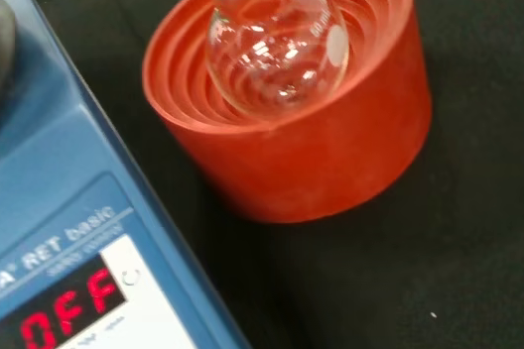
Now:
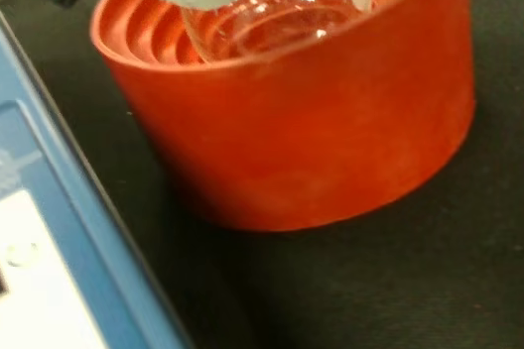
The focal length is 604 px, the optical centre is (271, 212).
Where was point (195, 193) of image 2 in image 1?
[225, 198]
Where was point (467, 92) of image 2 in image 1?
[421, 116]
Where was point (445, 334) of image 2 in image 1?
[393, 301]
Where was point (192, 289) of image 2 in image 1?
[227, 267]
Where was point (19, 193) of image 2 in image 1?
[123, 237]
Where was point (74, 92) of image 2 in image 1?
[120, 93]
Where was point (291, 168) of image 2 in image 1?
[291, 187]
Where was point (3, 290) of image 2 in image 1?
[124, 300]
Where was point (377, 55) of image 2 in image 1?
[346, 117]
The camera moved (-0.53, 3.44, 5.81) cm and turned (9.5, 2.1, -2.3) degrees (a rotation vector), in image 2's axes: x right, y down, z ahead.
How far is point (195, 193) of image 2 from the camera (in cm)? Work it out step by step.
In image 1: (225, 198)
Lens distortion: small
Corrected for the turn = (225, 198) rotated by (-9.5, -2.1, 2.3) degrees = (201, 297)
Disparity in y = 297 - 193 = 104 px
Pixels from centre = 297 - 212 = 85 px
Depth = (focal length * move down - pixels from centre * move ahead) / disparity = (604 * 3.44 - 85 * 5.81) / 104 = (2077.76 - 493.85) / 104 = 1583.91 / 104 = 15.2 cm
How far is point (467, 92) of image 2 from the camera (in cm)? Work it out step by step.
In image 1: (421, 116)
Lens distortion: small
Corrected for the turn = (421, 116) rotated by (-9.5, -2.1, 2.3) degrees = (398, 223)
Disparity in y = 223 - 92 = 131 px
Pixels from centre = 223 - 212 = 11 px
Depth = (focal length * move down - pixels from centre * move ahead) / disparity = (604 * 3.44 - 11 * 5.81) / 131 = (2077.76 - 63.91) / 131 = 2013.85 / 131 = 15.4 cm
